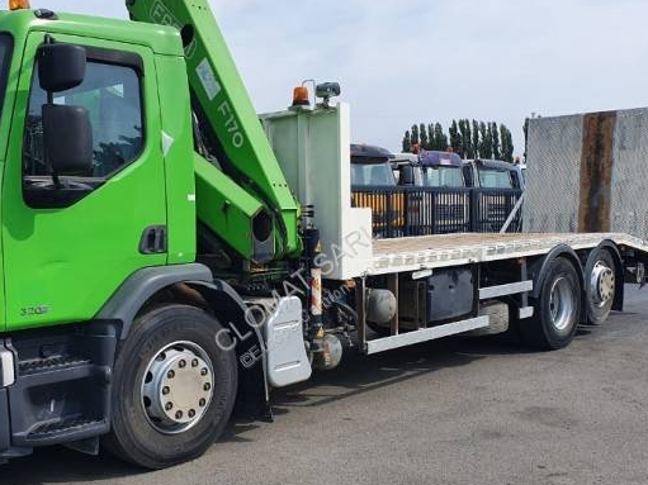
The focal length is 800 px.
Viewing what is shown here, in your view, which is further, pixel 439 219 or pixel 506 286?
pixel 439 219

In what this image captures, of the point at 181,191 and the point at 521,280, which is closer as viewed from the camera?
the point at 181,191

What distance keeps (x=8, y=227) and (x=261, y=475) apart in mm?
2136

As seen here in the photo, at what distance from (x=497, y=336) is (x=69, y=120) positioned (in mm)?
6830

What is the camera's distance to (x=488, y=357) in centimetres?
873

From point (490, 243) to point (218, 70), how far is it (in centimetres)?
384

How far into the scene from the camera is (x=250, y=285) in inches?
242

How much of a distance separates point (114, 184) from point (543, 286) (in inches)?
215

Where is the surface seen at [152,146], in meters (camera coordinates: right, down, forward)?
(-1.06, -0.60, 5.00)

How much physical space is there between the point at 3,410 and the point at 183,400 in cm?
118

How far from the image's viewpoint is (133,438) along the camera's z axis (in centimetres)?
484

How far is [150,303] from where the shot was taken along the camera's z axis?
5.11 meters

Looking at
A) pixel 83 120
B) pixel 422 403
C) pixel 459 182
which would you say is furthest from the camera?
pixel 459 182

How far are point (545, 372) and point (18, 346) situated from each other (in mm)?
5175

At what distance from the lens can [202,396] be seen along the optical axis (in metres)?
5.21

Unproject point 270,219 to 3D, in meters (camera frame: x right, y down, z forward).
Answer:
(-0.39, -0.17, 5.90)

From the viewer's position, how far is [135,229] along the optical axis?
4.87 m

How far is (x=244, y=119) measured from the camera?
580 centimetres

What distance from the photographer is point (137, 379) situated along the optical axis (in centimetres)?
486

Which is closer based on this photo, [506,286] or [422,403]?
[422,403]

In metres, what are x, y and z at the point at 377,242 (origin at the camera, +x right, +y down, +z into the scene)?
(0.60, 0.00, 9.10)

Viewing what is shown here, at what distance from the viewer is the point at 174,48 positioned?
5.25 metres

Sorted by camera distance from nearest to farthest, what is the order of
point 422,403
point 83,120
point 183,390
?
1. point 83,120
2. point 183,390
3. point 422,403
